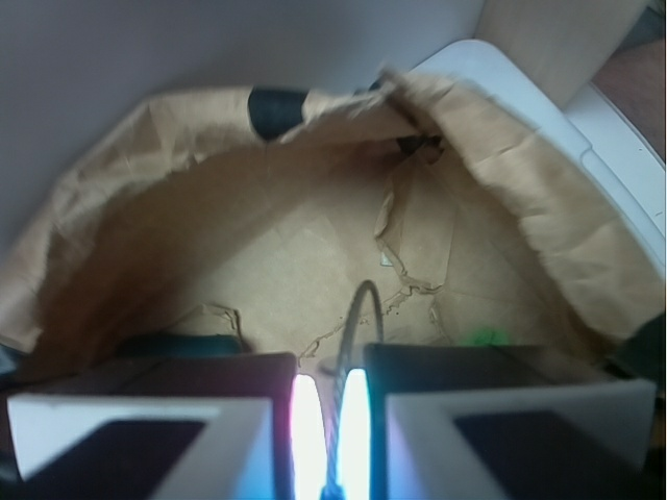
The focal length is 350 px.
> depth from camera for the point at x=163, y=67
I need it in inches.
around 5 inches
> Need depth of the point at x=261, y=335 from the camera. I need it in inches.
around 8 inches
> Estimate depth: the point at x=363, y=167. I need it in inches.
around 8 inches
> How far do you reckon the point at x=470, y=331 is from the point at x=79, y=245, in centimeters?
around 19 centimeters
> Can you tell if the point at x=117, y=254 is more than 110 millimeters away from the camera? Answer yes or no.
yes
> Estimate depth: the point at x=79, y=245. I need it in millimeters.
around 121 millimeters
